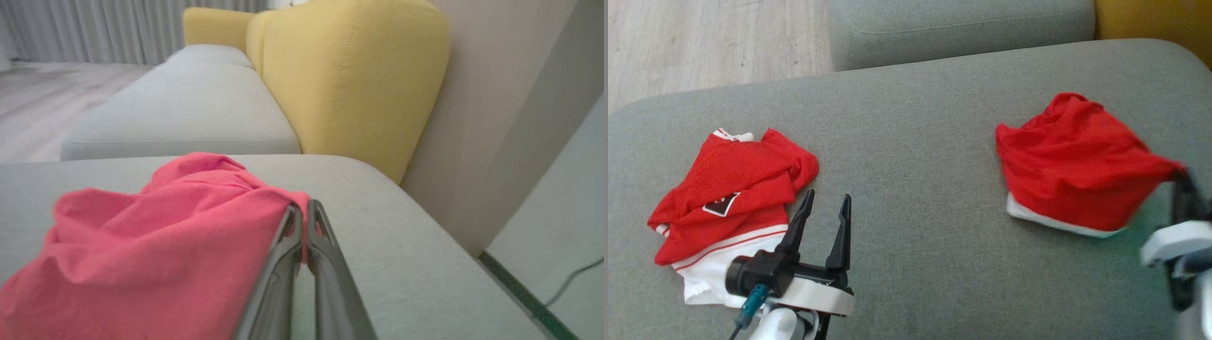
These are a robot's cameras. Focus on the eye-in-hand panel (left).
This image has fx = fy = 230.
distance from camera to the garment located at (156, 250) (cm) = 10.9
distance from camera to the beige wall panel located at (495, 118) (cm) = 47.6
distance from camera to the point at (116, 40) (cm) = 270.0
distance from camera to the point at (555, 279) (cm) = 57.0
distance from camera to the point at (209, 29) (cm) = 225.0
distance from camera to the point at (137, 183) (cm) = 30.3
